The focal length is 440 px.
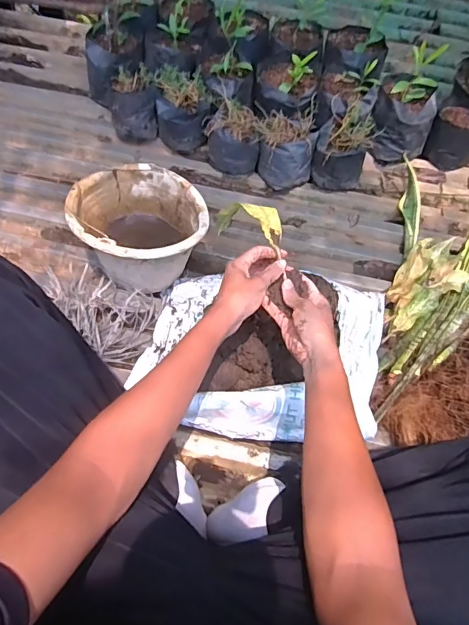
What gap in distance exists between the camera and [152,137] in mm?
1100

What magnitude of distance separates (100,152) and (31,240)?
307 millimetres

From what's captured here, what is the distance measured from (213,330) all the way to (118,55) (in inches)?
34.55

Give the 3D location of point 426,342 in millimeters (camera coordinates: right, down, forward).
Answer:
(364, 58, 840)

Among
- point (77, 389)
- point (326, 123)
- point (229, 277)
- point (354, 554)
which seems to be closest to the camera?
point (354, 554)

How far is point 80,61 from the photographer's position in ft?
4.17

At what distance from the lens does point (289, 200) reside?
106.3 cm

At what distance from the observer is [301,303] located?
1.941 feet

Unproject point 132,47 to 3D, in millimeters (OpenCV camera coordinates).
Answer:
(-257, -672, 1120)

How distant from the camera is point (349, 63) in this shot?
1062mm

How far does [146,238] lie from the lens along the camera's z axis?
0.91 m

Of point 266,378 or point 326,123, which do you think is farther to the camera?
point 326,123

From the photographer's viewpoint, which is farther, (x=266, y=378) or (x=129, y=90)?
(x=129, y=90)

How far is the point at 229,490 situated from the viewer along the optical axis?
2.449 feet

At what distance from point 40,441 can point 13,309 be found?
0.14 m

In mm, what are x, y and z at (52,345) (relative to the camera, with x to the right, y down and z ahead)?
(-189, 34, 460)

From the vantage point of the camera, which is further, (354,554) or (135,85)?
(135,85)

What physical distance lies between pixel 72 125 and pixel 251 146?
49.1 cm

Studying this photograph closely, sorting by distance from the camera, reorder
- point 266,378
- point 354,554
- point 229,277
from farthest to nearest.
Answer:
point 266,378, point 229,277, point 354,554

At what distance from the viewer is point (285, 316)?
621mm

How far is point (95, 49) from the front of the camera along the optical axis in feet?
3.52

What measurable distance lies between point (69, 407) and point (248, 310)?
24.8 cm

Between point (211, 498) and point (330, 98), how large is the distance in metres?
0.91
